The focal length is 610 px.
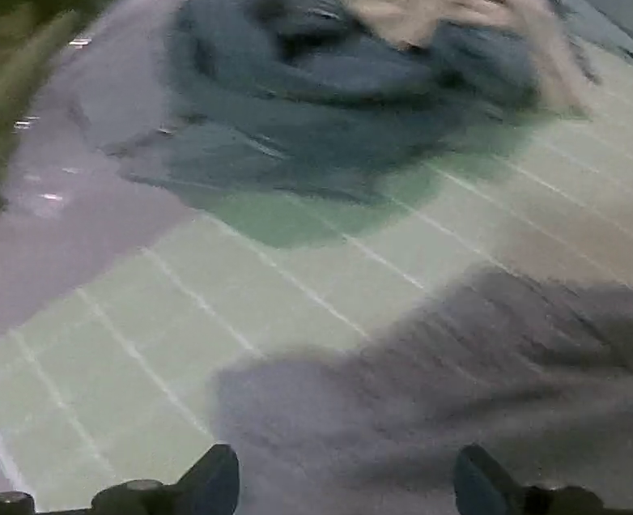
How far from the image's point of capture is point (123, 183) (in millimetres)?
402

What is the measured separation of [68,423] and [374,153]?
237mm

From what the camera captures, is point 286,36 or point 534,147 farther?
point 534,147

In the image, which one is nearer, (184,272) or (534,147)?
(184,272)

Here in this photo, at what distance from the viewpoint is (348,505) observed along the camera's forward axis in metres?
0.23

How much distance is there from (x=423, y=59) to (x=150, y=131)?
209 millimetres

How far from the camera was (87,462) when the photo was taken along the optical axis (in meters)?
0.25

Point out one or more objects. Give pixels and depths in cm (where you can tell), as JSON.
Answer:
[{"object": "blue-grey garment", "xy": [331, 100], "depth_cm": 33.0}, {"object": "green gridded mat", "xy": [630, 213], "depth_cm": 37.5}, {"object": "grey garment", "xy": [630, 423]}]

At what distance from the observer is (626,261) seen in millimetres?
340

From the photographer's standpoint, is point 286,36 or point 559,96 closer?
point 286,36

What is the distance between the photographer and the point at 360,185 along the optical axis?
1.236 ft

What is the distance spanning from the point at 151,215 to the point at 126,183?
45 mm

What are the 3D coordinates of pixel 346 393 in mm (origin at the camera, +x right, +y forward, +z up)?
(14, 266, -62)

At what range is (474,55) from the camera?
356 millimetres

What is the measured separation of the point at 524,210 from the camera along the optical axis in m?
0.38

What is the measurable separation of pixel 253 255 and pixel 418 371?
0.413 ft

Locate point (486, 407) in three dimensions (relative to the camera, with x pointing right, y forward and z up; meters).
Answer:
(0.076, 0.252, -0.067)

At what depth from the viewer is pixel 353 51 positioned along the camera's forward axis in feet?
1.21
